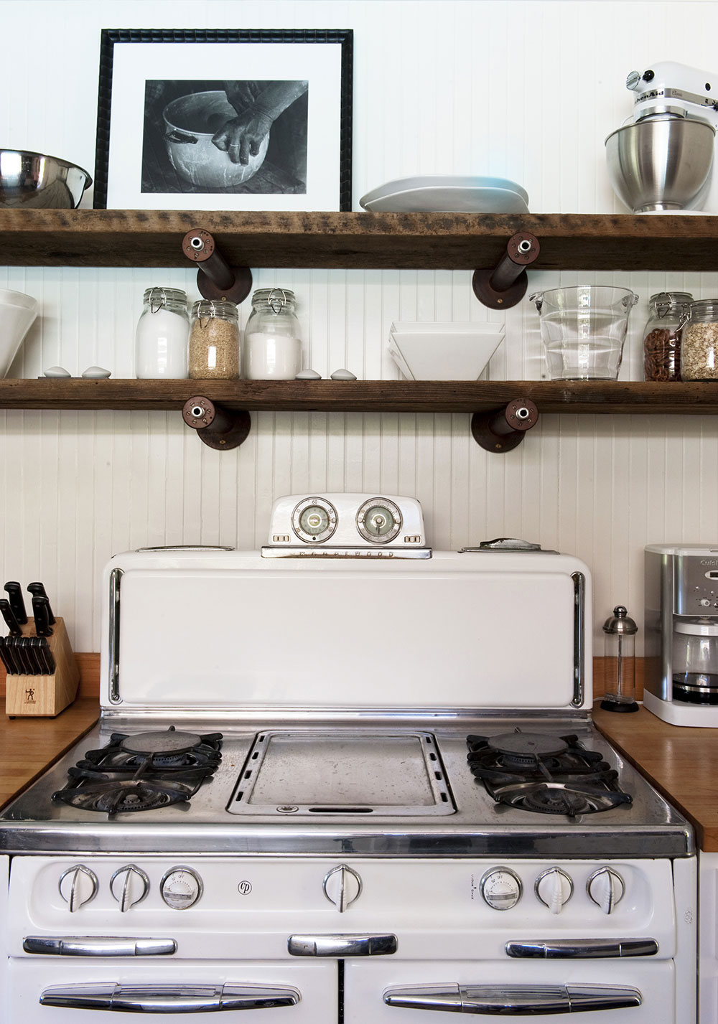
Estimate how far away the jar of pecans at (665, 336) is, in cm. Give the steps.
Endpoints: (672, 291), (659, 381)
Actual size ~ 20.0 cm
Size in the image = sqrt((672 - 659)**2 + (381 - 291)**2) = 91 px
Focal length ~ 760 px
Depth = focal length * actual size / size in the image = 760 * 20.0 / 91 = 167.0 cm
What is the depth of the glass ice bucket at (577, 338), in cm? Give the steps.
Endpoints: (529, 299), (638, 299)
Actual size ~ 22.3 cm
Size in the image = 638 - 529 = 109 px
Depth = focal length * actual size / size in the image = 760 * 22.3 / 109 = 155.5 cm
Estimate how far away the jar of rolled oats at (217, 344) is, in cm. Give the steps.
Endpoints: (214, 300), (213, 379)
Actual size ~ 16.4 cm
Size in the image = sqrt((214 - 213)**2 + (379 - 300)**2) = 79 px
Depth = focal length * actual size / size in the image = 760 * 16.4 / 79 = 157.8 cm
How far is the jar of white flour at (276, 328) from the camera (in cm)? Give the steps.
Endpoints: (272, 288), (272, 379)
Actual size ~ 19.5 cm
Size in the image = 379 - 288 = 91 px
Depth = focal length * actual size / size in the image = 760 * 19.5 / 91 = 162.9 cm
